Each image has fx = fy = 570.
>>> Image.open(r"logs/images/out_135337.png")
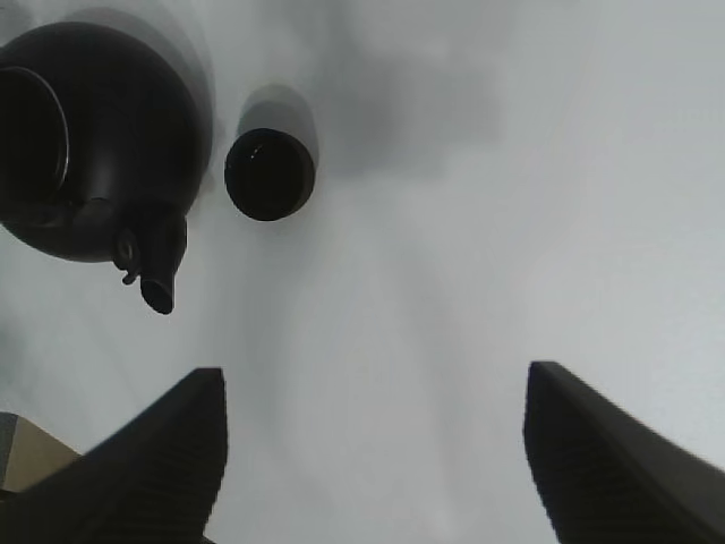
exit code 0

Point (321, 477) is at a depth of 36.0 centimeters.
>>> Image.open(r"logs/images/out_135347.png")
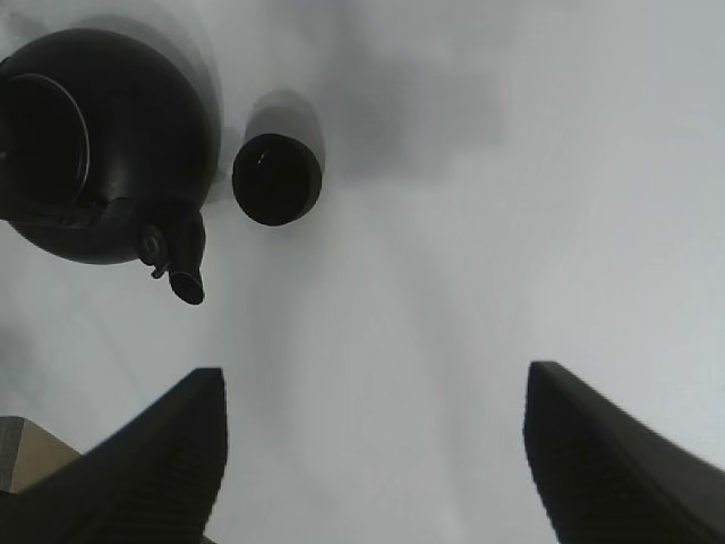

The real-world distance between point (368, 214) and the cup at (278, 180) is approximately 5.6 centimeters.
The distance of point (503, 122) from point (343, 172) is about 9.3 centimeters.
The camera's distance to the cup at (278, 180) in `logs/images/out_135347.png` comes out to 32.6 centimeters.
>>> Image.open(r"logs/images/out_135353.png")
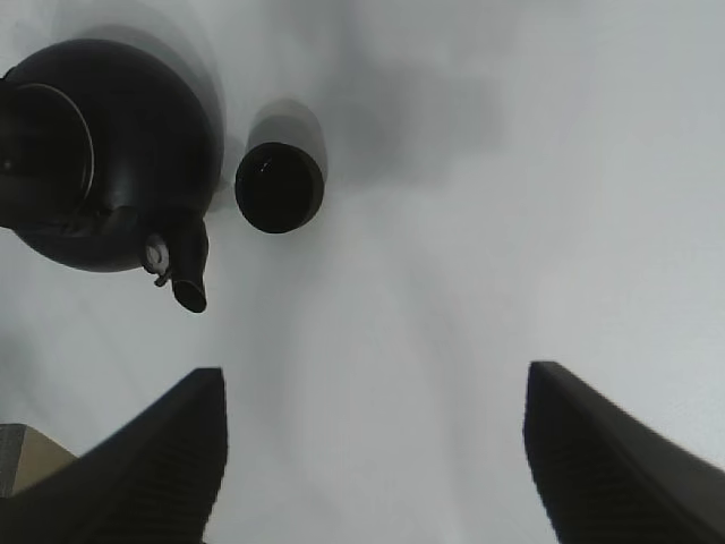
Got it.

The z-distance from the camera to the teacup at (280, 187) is 32.6 centimeters.
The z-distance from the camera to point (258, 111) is 34.1 centimeters.
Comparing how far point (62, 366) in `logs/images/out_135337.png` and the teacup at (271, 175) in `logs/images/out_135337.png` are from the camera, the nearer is the teacup at (271, 175) in `logs/images/out_135337.png`.
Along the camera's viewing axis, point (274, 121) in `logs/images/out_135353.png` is 33.9 centimeters out.
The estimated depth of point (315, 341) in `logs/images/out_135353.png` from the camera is 34.8 centimeters.
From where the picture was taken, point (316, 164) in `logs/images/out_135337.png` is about 33.2 centimeters away.
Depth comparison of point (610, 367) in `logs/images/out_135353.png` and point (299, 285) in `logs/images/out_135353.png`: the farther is point (299, 285) in `logs/images/out_135353.png`.
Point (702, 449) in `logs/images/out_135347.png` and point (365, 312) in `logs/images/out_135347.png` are 18.9 centimeters apart.
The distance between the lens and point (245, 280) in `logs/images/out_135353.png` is 35.8 centimeters.
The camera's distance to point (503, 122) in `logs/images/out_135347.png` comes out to 29.9 centimeters.
